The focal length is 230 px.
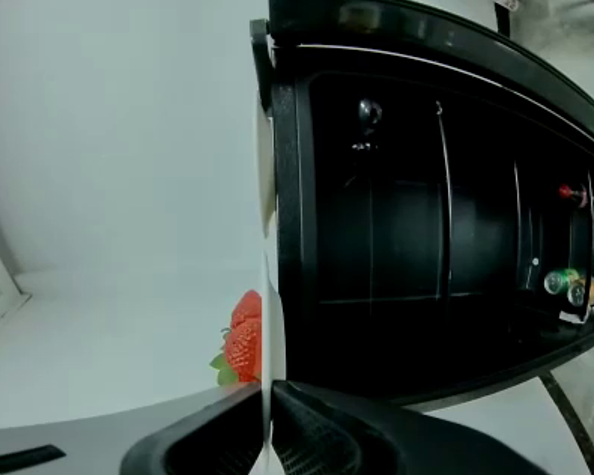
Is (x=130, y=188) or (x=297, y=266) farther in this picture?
(x=130, y=188)

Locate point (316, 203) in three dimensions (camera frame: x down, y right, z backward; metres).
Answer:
(-0.029, 0.017, -0.194)

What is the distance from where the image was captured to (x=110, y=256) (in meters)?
0.848

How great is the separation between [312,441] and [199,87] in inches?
34.10

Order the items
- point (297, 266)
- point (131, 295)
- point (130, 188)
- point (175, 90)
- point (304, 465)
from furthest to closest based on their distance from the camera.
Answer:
point (131, 295) > point (130, 188) > point (175, 90) > point (297, 266) > point (304, 465)

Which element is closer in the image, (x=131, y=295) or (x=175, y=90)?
(x=175, y=90)

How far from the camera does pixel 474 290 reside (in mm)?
517

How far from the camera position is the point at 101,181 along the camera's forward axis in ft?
2.345

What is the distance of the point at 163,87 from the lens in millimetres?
622

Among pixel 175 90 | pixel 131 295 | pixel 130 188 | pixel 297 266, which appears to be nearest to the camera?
pixel 297 266

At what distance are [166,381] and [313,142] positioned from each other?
776 mm

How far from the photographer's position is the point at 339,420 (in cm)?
5.9

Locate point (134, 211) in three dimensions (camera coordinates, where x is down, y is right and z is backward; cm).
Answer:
(-12.5, -64.2, -78.4)

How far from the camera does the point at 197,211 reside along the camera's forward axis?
81.3cm

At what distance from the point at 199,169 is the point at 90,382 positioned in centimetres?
85.3

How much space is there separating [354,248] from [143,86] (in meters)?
0.835

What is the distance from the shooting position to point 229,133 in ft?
2.345

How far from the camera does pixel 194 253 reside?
88.2cm

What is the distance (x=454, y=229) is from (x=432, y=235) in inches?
2.82

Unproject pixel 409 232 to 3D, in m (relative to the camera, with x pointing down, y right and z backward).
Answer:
(-0.017, 0.254, -0.494)

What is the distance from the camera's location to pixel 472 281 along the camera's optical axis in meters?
0.517

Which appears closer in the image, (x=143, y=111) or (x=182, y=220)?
(x=143, y=111)

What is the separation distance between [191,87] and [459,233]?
87.8 cm
